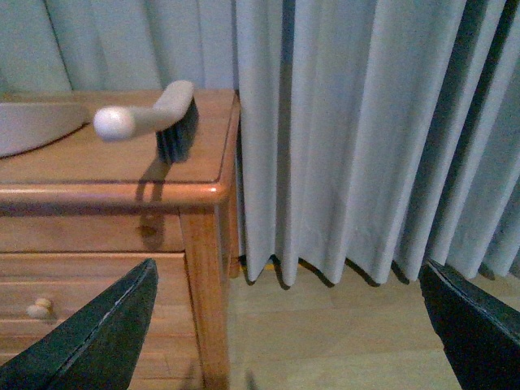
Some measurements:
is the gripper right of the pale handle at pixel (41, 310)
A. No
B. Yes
B. Yes
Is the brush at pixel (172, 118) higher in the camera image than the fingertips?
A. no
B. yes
B. yes
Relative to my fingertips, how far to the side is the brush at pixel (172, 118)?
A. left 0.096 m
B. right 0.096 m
A. left 0.096 m
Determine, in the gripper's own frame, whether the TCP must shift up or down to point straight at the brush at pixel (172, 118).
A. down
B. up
A. down
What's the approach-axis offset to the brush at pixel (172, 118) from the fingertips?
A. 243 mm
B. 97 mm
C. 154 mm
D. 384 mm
A. 243 mm
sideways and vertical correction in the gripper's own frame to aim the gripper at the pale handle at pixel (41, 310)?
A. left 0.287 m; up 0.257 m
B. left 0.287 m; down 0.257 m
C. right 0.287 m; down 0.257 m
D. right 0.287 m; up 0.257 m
B. left 0.287 m; down 0.257 m
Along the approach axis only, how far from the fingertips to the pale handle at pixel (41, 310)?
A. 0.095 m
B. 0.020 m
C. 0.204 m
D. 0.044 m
C. 0.204 m
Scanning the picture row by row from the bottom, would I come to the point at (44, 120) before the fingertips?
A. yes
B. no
B. no
